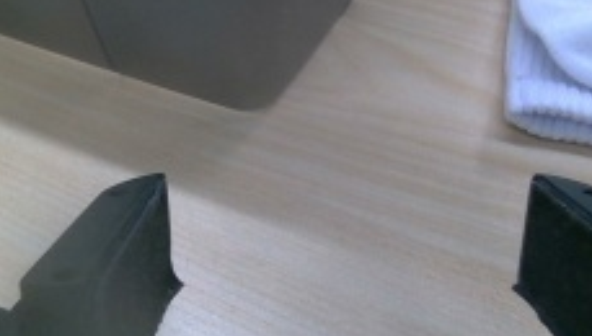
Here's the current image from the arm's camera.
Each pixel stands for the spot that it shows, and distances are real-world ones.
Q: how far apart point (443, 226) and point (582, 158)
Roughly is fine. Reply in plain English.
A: Going straight from point (443, 226) to point (582, 158) covers 0.05 m.
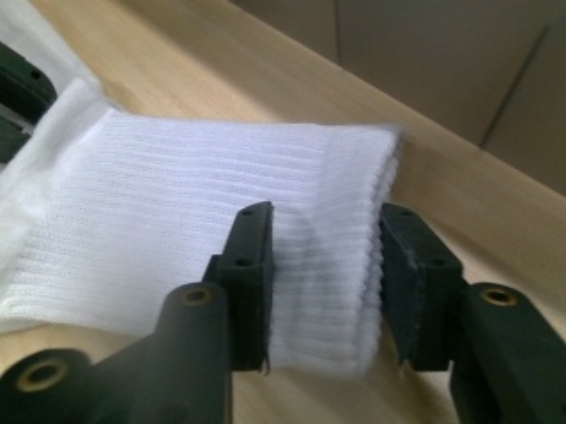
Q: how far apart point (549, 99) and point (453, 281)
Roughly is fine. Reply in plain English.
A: Going straight from point (549, 99) to point (453, 281) covers 0.06 m.
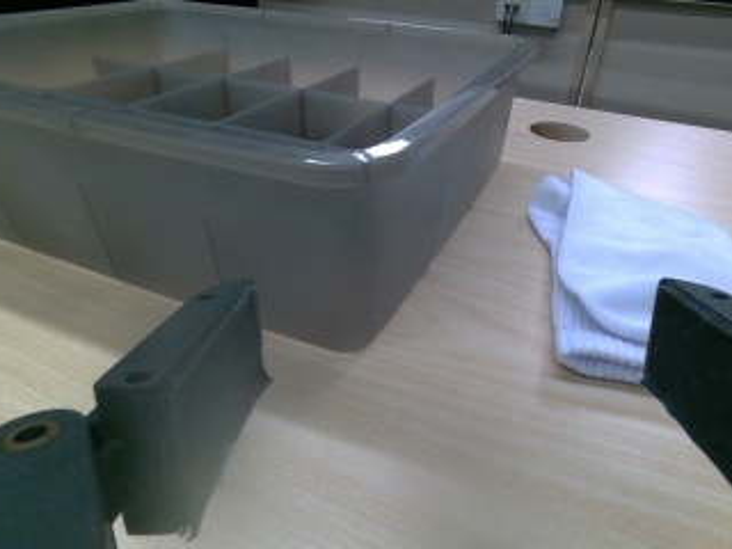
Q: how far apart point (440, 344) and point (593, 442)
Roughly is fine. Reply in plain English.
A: Going straight from point (440, 344) to point (593, 442) covers 0.06 m.
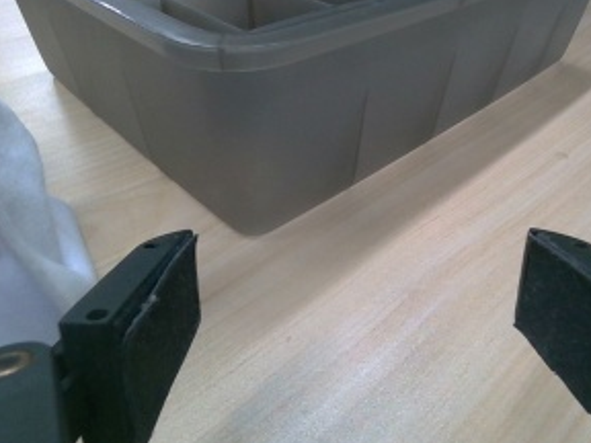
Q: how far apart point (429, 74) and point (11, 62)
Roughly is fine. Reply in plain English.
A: Going straight from point (429, 74) to point (11, 62) covers 0.26 m.
